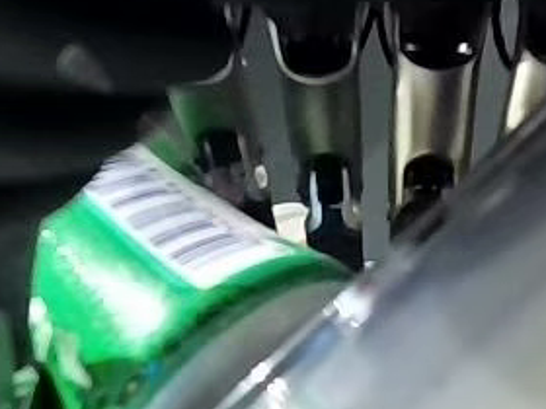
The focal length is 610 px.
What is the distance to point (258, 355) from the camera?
3.79 inches

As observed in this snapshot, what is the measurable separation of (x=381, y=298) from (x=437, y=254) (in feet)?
0.04

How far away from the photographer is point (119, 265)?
0.337 ft

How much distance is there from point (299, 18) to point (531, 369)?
66 millimetres

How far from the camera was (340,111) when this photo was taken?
0.13m

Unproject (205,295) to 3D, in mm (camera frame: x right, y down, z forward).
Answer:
(-10, 14, 94)

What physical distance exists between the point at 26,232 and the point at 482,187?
7.8 cm

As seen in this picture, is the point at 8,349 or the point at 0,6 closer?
the point at 0,6

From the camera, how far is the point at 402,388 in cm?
9.2

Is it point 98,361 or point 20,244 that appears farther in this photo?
point 98,361

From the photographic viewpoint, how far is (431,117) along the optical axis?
0.395 feet

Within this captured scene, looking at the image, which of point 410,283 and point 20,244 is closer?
point 20,244

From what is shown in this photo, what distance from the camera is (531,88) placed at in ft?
0.37

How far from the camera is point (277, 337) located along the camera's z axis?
9.7cm

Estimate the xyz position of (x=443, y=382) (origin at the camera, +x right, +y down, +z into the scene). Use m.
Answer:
(0.026, 0.027, 0.090)

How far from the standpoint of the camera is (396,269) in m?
0.11
